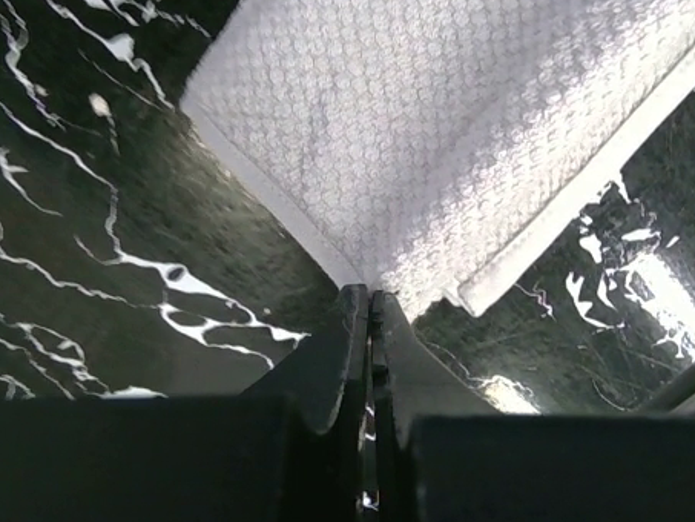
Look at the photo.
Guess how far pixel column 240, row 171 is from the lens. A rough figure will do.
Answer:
around 0.21 m
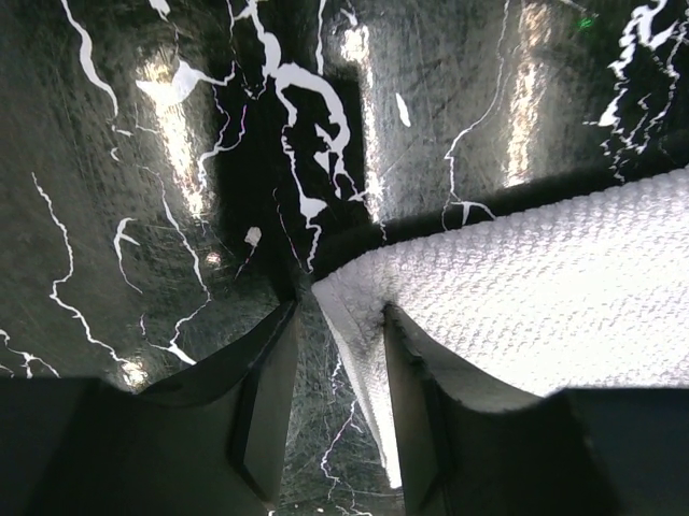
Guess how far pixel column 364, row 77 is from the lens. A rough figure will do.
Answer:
around 0.11 m
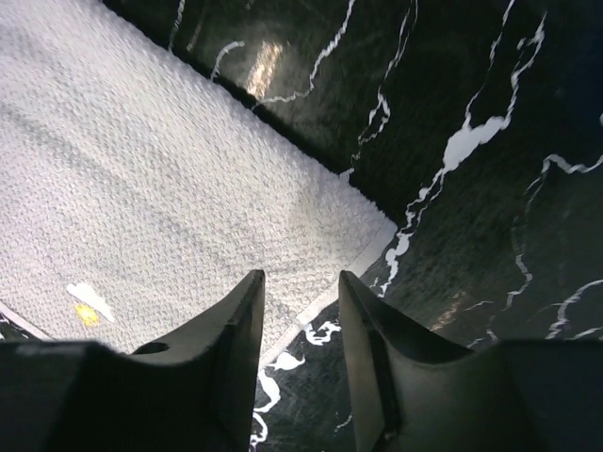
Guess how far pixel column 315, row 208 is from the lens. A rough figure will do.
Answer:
around 0.18 m
